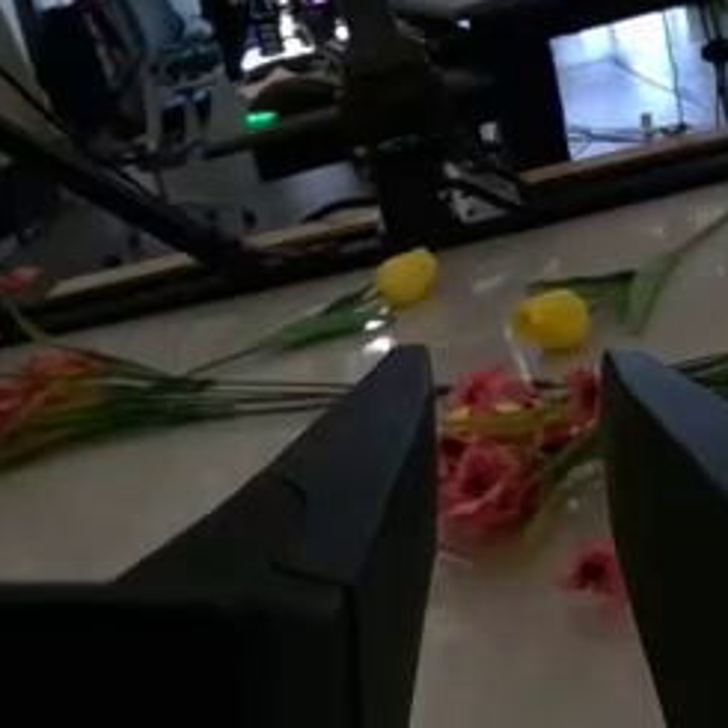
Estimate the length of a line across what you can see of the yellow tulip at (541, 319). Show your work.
Real size ≈ 4.3 cm
Endpoints: (512, 319), (589, 319)
Size in pixels = 589 − 512 = 77 px
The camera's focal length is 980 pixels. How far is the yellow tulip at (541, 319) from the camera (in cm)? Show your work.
Distance from the camera = focal length × real size ÷ size in pixels = 980 × 4.3 ÷ 77 = 54.7 cm
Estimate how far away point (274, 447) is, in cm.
51.5
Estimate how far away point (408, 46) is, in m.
0.72
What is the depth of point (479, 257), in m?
0.72
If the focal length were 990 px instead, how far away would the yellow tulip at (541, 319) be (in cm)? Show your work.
Distance from the camera = focal length × real size ÷ size in pixels = 990 × 4.3 ÷ 77 = 55.3 cm
